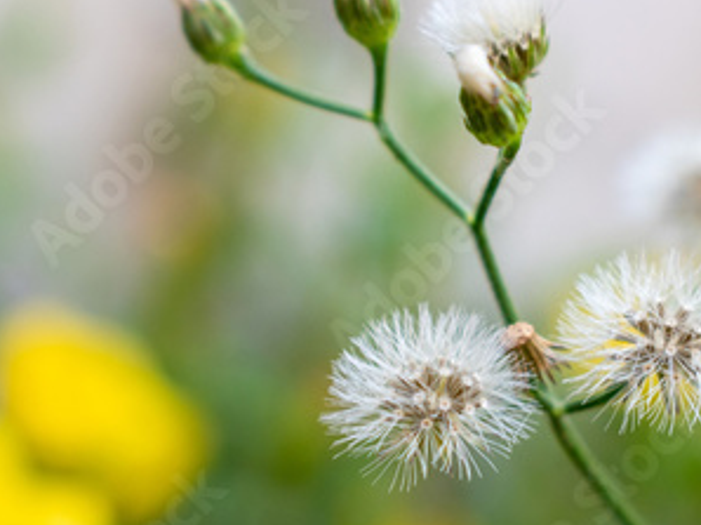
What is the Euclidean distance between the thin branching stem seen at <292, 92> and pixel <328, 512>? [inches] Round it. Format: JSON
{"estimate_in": 4}
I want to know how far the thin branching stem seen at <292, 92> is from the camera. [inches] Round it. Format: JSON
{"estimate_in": 5}
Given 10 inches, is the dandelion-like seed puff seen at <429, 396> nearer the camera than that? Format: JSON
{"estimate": true}
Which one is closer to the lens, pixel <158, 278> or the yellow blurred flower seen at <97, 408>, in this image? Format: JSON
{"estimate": "yellow blurred flower seen at <97, 408>"}
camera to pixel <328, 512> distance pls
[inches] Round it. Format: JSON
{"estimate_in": 9}
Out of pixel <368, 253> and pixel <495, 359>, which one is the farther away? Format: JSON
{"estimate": "pixel <368, 253>"}
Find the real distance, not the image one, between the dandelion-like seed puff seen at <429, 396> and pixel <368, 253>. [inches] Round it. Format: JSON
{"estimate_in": 4}
